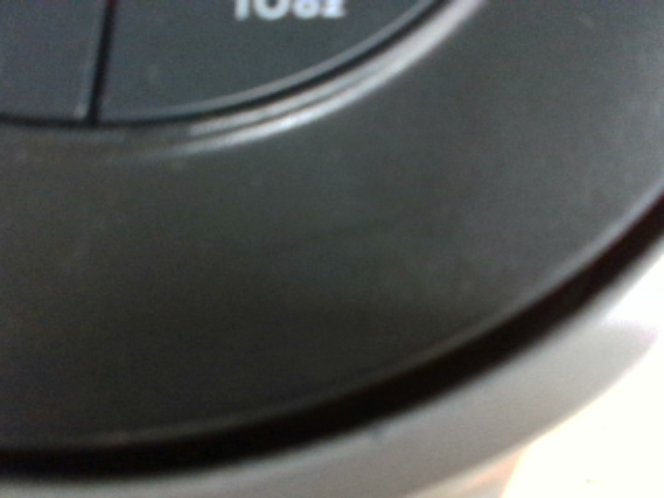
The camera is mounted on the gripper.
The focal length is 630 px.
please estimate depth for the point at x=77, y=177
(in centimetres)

around 4 cm

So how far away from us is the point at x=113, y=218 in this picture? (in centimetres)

around 4 cm

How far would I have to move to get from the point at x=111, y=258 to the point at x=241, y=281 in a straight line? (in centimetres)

around 1 cm

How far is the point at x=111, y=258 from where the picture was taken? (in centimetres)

around 4 cm

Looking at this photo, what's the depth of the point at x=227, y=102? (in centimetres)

around 5 cm

